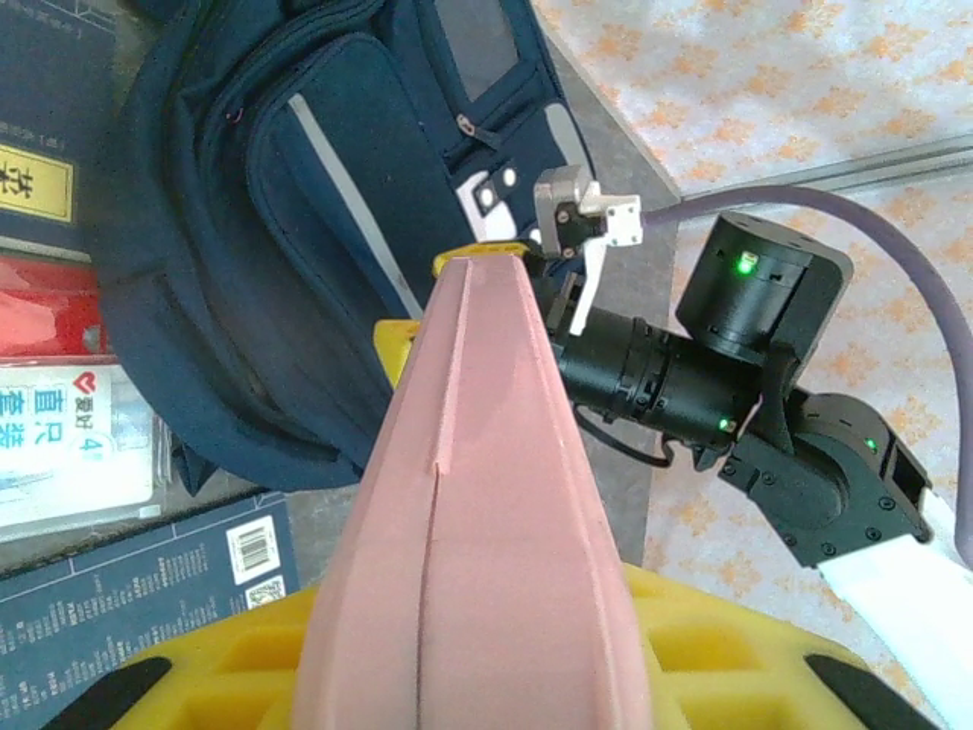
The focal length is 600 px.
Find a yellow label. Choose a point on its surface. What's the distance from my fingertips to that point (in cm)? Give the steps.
Where the fingertips would meet: pixel (486, 587), depth: about 9.4 cm
Yellow label: pixel (44, 165), depth: about 28.3 cm
Forward = object depth - fingertip depth = 28.3 - 9.4 = 18.9 cm
Right of the fingertips: about -20.8 cm
Down from the fingertips: about -13.1 cm
Total distance = sqrt(forward^2 + right^2 + down^2) = sqrt(18.9^2 + (-20.8)^2 + (-13.1)^2) = 31.0 cm
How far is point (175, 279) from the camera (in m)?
0.278
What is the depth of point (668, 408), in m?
0.320
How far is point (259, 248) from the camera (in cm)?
30.4
